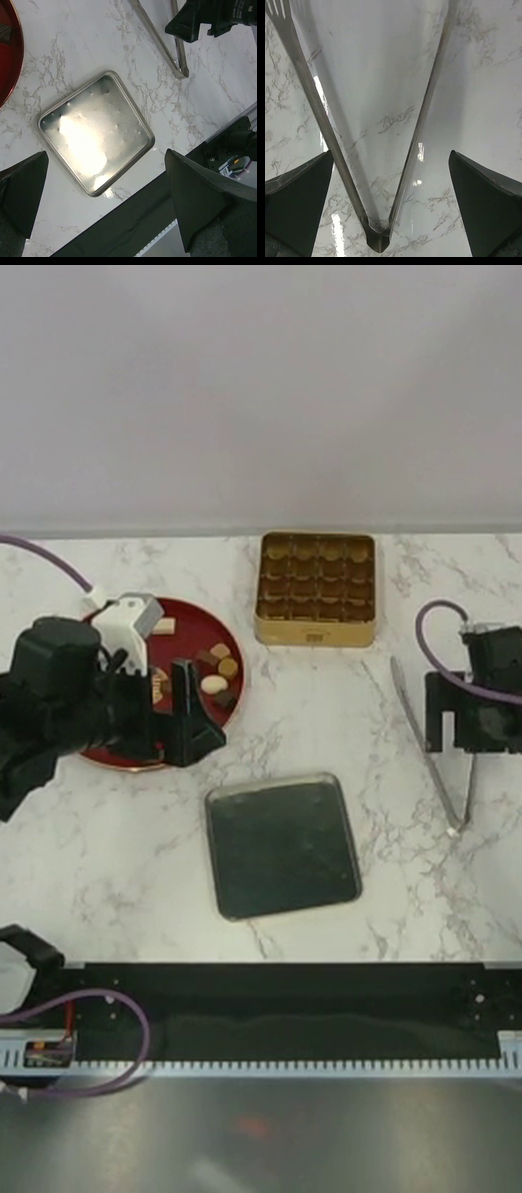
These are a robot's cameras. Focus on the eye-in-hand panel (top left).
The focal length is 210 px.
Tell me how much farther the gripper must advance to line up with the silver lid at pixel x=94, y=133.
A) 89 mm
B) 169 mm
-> B
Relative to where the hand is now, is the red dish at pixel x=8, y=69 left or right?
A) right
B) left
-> B
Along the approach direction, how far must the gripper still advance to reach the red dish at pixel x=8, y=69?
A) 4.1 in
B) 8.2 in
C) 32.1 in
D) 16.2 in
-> B
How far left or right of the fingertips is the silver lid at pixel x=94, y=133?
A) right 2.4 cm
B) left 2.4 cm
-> B
